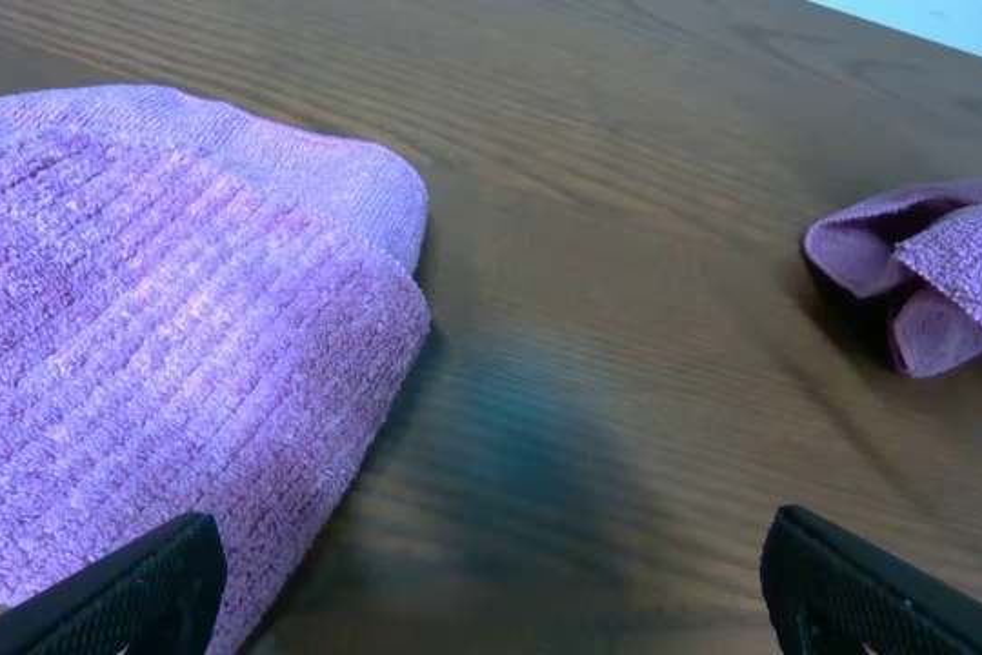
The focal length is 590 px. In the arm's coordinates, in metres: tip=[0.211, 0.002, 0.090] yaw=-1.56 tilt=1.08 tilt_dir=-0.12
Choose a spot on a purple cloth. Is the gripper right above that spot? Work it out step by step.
Purple cloth: pixel (911, 244)
Going straight down, the gripper lands at: (399, 630)
Error right in the picture ≈ 0.165 m
Error up in the picture ≈ 0.119 m
Picture right, in the arm's axes = (cos(yaw), sin(yaw)) = (cos(-1.56), sin(-1.56)) = (0.011, -1.000)
Picture up, in the arm's axes = (-sin(yaw), cos(yaw)) = (1.000, 0.011)
Move = error right × picture right + error up × picture up = 0.165 × (0.011, -1.000) + 0.119 × (1.000, 0.011) = (0.121, -0.164) m
Goal = tip + move = (0.211, 0.002) + (0.121, -0.164) = (0.332, -0.162) m
Distance to move = √(0.121² + (-0.164)²) = 0.204 m
Lined up (within 0.02 m)? 0.204 ≥ 0.02, so no
